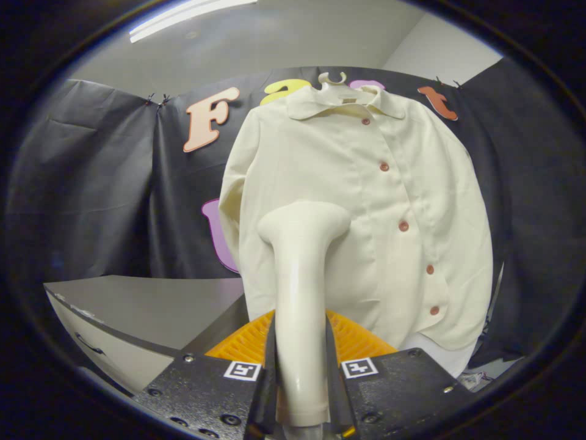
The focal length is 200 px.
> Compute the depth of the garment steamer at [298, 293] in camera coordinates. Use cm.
12 centimeters, roughly.
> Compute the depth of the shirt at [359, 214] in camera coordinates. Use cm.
25 centimeters, roughly.
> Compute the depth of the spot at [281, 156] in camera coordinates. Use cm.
28 centimeters, roughly.
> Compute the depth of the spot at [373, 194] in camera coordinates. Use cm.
25 centimeters, roughly.
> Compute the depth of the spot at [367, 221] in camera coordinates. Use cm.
25 centimeters, roughly.
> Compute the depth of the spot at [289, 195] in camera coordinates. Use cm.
26 centimeters, roughly.
